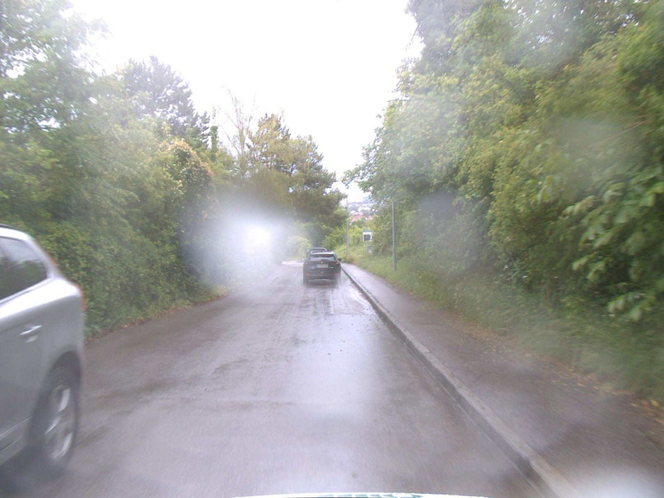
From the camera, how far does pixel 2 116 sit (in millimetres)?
10134

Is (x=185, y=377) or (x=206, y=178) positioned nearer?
(x=185, y=377)

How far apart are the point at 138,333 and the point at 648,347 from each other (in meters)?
8.77

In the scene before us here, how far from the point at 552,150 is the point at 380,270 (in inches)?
1024

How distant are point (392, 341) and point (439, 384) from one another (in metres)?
3.79

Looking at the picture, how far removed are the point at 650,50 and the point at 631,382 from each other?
2.89m

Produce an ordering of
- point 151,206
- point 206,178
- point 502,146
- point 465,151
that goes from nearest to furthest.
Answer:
1. point 502,146
2. point 465,151
3. point 151,206
4. point 206,178

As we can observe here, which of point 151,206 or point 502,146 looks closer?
point 502,146

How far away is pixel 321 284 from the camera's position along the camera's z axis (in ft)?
97.3

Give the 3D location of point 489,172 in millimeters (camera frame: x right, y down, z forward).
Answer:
(2443, -1136, 10374)

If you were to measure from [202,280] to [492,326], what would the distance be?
9628 mm

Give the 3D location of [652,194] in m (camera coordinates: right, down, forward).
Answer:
(2.78, -0.45, 5.80)

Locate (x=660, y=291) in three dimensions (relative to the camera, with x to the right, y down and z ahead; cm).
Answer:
(305, 38, 621)

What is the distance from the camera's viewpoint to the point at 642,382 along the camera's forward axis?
20.5ft

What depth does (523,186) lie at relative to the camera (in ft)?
28.9

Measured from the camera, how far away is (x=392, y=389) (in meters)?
7.89

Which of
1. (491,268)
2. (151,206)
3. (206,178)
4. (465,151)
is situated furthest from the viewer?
(206,178)

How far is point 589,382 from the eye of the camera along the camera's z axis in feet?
24.1

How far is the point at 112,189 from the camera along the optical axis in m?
13.6

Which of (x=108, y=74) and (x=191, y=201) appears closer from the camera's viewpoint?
(x=108, y=74)

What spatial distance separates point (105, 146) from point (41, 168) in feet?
4.64

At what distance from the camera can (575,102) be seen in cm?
775

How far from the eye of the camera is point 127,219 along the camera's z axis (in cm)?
1317
